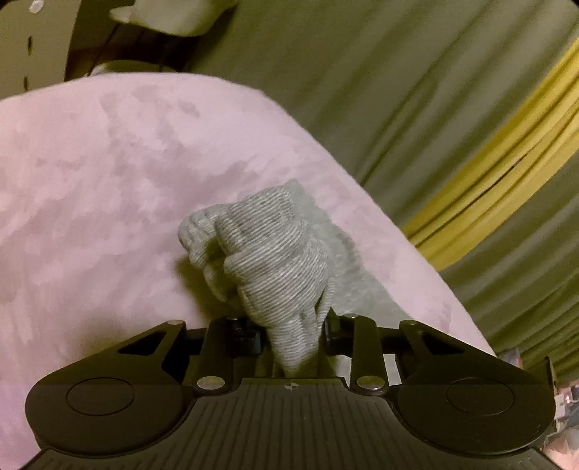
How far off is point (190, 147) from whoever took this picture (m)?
~0.267 m
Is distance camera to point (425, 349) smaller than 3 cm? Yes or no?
no
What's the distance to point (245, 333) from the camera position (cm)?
~9.9 cm
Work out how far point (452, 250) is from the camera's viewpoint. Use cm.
~115.5 cm
